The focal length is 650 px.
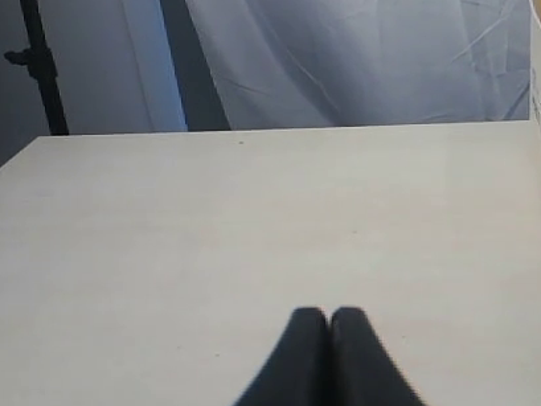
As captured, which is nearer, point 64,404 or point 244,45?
point 64,404

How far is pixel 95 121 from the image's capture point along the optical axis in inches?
43.64

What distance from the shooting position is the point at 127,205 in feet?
1.969

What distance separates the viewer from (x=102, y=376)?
41.3cm

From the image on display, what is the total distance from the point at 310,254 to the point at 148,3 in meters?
0.648

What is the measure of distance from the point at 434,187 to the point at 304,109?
0.393m

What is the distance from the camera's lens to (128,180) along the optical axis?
0.646 m

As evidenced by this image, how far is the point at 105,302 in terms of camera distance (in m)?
0.478

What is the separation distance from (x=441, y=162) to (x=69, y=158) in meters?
0.389

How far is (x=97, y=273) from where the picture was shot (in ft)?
1.682

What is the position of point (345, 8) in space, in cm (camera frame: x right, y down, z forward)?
(9.4, -24.4, 80.6)

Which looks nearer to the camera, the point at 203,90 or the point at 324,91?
the point at 324,91

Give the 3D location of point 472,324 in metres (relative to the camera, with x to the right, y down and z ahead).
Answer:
(0.127, 0.076, 0.404)

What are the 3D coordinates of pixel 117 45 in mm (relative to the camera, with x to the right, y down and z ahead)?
(-244, -253, 1062)

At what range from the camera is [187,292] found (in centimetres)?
47.4

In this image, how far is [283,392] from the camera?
0.087m

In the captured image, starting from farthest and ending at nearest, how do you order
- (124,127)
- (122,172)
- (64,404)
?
(124,127), (122,172), (64,404)

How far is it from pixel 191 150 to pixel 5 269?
0.226m

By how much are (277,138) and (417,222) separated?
0.739 feet

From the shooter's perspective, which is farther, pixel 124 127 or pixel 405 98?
pixel 124 127

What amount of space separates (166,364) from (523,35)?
22.65 inches

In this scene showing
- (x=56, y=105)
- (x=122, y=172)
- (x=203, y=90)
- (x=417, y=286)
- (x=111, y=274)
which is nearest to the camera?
(x=417, y=286)

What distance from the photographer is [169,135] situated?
0.734 m
